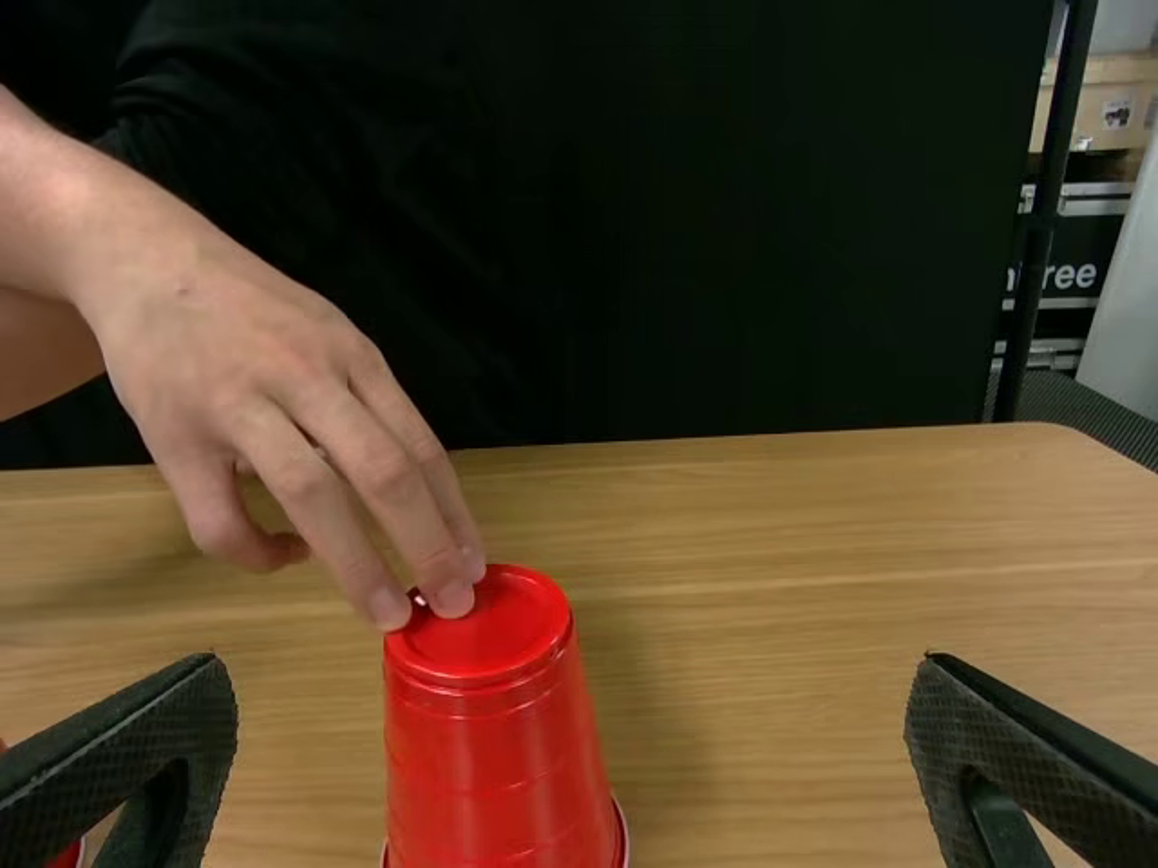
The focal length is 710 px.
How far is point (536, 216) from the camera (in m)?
0.624
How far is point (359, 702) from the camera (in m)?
0.358
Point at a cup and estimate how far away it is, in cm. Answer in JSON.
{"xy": [496, 773], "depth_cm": 21.6}
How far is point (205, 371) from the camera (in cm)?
22.8
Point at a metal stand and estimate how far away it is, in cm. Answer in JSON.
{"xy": [1072, 44], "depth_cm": 69.8}
